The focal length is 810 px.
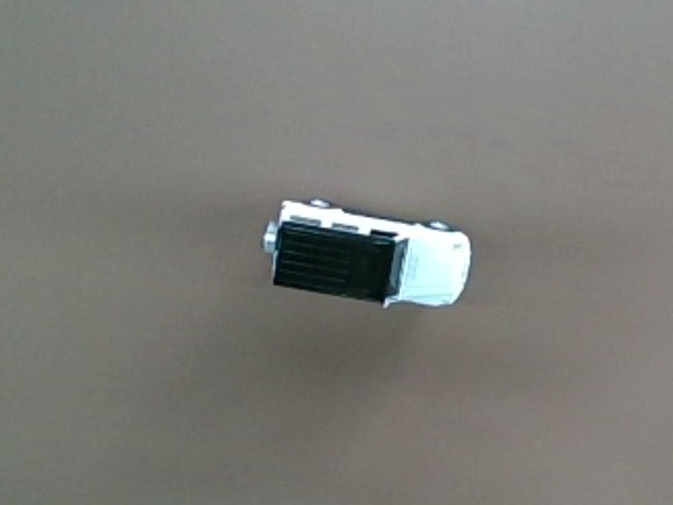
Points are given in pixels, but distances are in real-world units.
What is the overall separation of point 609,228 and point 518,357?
11.0 cm

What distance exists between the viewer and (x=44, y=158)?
0.55 m

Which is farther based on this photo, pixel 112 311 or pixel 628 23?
pixel 112 311

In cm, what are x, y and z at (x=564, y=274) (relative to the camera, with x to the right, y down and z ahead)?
(15.5, 1.5, 53.2)

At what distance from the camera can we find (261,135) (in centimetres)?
52.9

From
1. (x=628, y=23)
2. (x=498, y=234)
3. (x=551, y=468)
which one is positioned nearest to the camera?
(x=628, y=23)

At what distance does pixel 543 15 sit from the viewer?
490 millimetres

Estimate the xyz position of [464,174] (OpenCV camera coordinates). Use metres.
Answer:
(0.085, -0.051, 0.522)

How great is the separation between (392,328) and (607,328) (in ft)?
0.49

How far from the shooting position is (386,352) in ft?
1.84

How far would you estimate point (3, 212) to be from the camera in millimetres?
559

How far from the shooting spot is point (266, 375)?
1.883 ft

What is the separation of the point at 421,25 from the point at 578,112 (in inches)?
4.52

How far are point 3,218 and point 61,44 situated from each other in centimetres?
12.1

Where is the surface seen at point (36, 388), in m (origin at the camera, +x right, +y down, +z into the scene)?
(-0.206, 0.094, 0.591)

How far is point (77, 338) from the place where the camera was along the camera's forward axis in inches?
22.78

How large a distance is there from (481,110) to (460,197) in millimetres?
58

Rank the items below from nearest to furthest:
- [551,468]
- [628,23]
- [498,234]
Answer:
[628,23], [498,234], [551,468]

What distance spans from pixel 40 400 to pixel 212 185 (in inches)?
7.89

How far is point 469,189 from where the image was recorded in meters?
0.52

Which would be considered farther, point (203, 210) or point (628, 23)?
point (203, 210)

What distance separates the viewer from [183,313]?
22.35 inches

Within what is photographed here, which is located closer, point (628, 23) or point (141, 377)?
point (628, 23)
